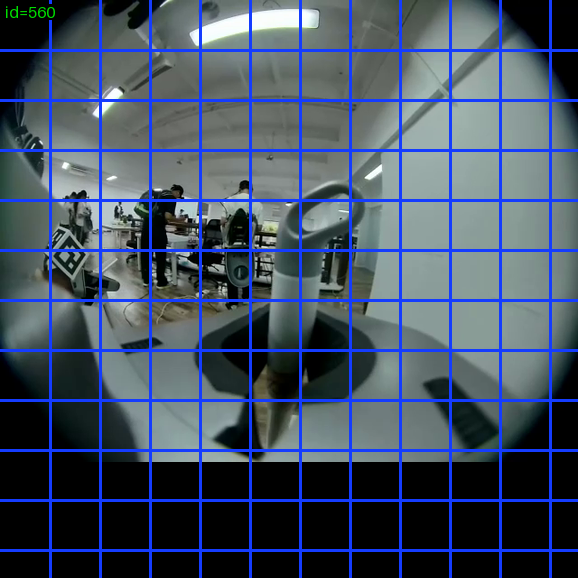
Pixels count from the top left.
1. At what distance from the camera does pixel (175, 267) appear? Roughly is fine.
I'd estimate 177 cm.
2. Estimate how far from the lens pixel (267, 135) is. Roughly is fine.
Approximately 297 cm.
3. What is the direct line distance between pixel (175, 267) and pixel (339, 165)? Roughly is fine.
Close to 379 cm.
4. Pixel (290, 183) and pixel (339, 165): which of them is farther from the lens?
pixel (290, 183)
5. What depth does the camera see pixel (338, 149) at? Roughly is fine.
Pixel (338, 149) sits about 295 cm away.
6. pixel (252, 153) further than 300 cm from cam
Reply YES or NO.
YES
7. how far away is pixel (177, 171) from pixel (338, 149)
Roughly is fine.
It comes to 553 cm.
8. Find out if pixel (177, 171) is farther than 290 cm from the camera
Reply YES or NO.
YES
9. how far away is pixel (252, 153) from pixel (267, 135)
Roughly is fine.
Just about 131 cm.
